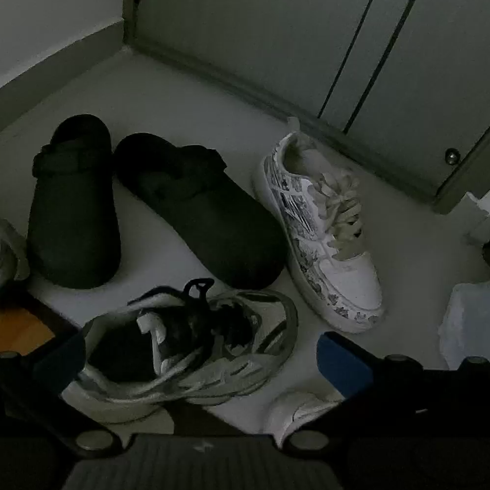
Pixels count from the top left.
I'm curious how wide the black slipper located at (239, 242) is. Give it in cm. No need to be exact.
about 10 cm
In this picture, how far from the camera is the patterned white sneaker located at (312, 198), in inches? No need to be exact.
about 17 in
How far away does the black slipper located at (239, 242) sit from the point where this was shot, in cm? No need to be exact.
about 43 cm
